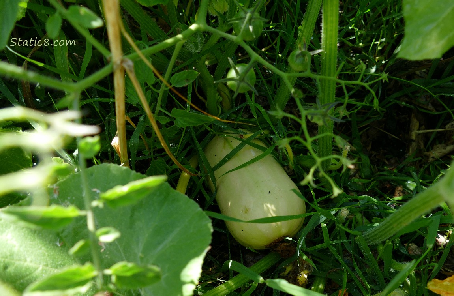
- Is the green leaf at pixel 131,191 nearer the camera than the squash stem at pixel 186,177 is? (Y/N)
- Y
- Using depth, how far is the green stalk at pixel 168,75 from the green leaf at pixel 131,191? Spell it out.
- twenty centimetres
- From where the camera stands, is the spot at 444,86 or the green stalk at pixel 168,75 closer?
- the green stalk at pixel 168,75
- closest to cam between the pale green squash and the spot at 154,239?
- the spot at 154,239
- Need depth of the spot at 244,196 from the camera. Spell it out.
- eighty-two centimetres
